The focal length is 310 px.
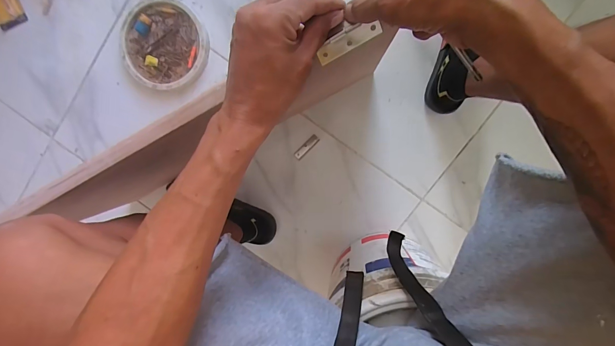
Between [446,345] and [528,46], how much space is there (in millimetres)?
261

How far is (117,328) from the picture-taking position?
201 mm

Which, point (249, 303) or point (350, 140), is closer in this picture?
point (249, 303)

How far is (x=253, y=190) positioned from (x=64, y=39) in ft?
1.879

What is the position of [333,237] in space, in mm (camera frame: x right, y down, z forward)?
(59, 146, 707)

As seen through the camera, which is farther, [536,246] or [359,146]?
[359,146]

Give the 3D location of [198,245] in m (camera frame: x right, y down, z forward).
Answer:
(-0.082, 0.054, 0.234)

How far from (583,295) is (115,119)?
848 millimetres

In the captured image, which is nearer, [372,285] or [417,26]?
[417,26]

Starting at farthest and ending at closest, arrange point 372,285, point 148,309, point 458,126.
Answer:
point 458,126
point 372,285
point 148,309

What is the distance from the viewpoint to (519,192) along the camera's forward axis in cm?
29.7

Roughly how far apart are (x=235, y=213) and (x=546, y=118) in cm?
53.7

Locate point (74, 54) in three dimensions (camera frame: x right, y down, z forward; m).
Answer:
(-0.547, -0.278, 0.733)

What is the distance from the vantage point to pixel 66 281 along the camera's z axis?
0.250 m

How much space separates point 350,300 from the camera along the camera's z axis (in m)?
0.393

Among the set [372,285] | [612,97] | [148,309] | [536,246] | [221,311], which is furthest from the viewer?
[372,285]

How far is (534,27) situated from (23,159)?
3.733ft

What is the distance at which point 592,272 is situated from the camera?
0.774ft

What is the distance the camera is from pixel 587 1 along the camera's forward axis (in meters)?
0.574

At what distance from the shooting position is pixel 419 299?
353 mm

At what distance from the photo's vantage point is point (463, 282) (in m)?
0.328

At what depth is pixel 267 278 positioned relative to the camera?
381 mm

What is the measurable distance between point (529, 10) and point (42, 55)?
0.967m
